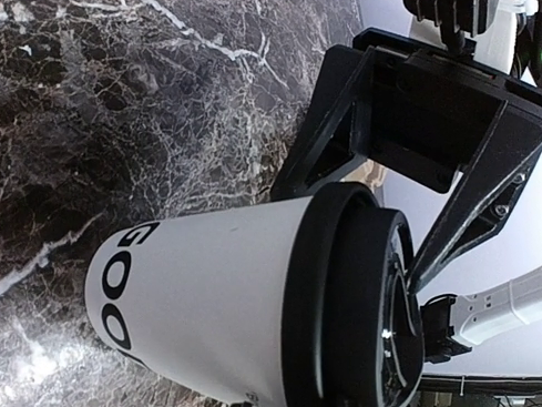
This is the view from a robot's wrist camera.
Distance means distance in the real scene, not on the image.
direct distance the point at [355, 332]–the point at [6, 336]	12.3 centimeters
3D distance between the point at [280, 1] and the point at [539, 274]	41.2 centimeters
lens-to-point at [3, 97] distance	11.6 centimeters
